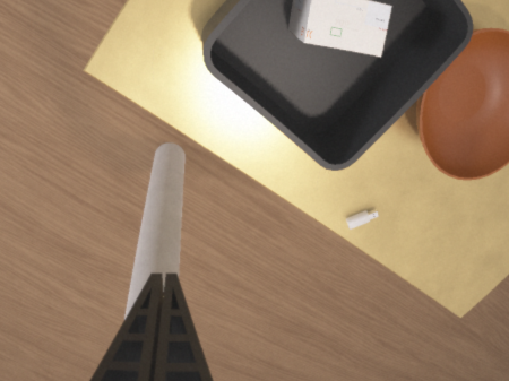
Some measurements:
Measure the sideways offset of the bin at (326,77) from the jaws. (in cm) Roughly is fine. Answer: Around 14 cm right.
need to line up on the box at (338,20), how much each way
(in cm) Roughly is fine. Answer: Slide 13 cm right and 5 cm up.
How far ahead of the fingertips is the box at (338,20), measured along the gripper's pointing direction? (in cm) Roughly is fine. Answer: Still 25 cm.
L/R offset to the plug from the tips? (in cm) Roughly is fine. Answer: Around 21 cm right.
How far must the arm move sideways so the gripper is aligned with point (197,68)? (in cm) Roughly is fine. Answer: Best guess: 1 cm right.
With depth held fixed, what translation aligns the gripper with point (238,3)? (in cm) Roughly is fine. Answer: Shift 4 cm right and 6 cm up.
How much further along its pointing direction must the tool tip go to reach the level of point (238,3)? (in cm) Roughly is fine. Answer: 25 cm or so.
